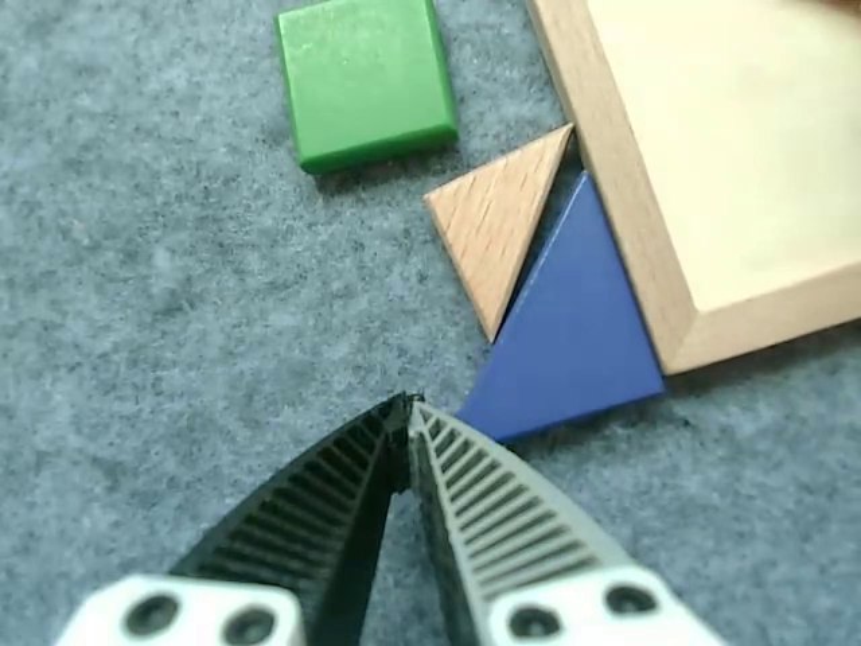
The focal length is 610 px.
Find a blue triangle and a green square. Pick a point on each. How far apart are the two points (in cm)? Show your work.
Blue triangle: pixel (572, 355), depth ≈ 12.0 cm
Green square: pixel (369, 88), depth ≈ 12.9 cm
Offset across the image ≈ 7.0 cm
Depth offset = 12.9 − 12.0 = 0.9 cm
Distance = √(offset across the image² + depth offset²) = √(7.0² + 0.9²) = 7.1 cm
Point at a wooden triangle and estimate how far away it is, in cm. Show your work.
Location: (486, 211)
Edges: (427, 194), (533, 233)
Size in pixels = √((533 − 427)² + (233 − 194)²) = 113 px
True size ≈ 2.3 cm
Distance = focal length × true size / size in pixels = 610 × 2.3 / 113 = 12.4 cm
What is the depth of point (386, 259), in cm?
13.6
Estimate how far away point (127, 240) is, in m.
0.14
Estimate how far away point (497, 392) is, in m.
0.12
